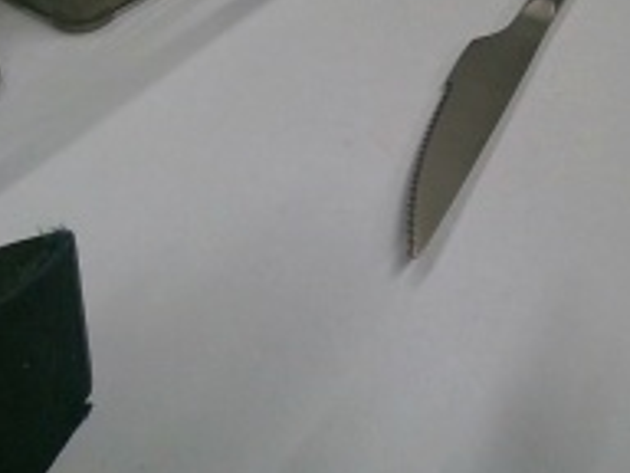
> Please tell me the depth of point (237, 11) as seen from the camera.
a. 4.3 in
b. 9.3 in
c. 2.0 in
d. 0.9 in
b. 9.3 in
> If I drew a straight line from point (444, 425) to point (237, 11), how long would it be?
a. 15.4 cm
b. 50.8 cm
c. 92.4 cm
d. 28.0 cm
a. 15.4 cm
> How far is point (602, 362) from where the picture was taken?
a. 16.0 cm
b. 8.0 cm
a. 16.0 cm
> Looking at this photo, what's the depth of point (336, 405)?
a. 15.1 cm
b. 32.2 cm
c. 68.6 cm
a. 15.1 cm
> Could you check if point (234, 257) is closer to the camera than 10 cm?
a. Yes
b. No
b. No
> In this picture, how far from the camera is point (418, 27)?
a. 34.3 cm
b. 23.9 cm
b. 23.9 cm
